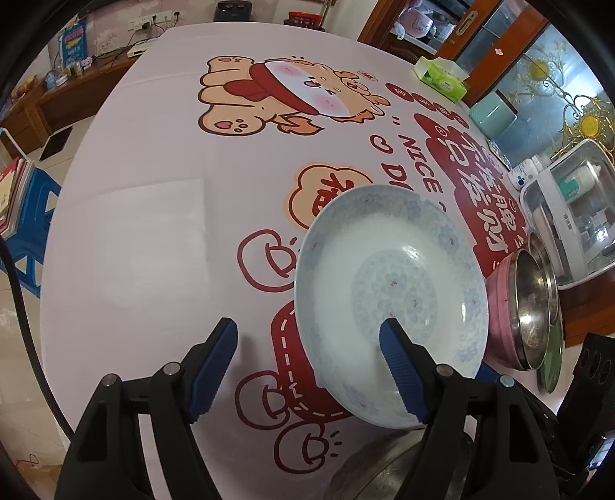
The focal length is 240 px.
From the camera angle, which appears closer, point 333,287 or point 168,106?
point 333,287

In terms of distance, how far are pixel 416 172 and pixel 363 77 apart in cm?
22.6

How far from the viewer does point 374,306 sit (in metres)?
0.162

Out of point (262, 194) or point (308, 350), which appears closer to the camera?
point (308, 350)

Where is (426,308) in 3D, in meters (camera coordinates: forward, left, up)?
(0.175, -0.099, -0.039)

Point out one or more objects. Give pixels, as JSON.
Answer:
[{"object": "tissue box", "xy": [441, 77]}, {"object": "green plate", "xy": [554, 357]}, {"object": "white appliance", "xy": [568, 215]}, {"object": "pink-sided steel bowl", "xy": [518, 307]}]

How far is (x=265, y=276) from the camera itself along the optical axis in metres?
0.153

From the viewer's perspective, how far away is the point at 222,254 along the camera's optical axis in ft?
0.492

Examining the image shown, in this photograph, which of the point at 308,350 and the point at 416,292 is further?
the point at 416,292

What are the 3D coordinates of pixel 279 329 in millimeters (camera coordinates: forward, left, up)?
(145, 17, -43)

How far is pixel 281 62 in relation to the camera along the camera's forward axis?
0.262m

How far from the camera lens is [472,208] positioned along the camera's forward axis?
0.261m

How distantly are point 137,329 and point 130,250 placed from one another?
0.054 meters

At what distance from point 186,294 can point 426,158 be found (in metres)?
0.312

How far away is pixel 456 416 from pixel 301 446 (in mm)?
114

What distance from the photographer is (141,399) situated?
0.058 m

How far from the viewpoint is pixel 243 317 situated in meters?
0.141

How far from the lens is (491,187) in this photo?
31.7 centimetres
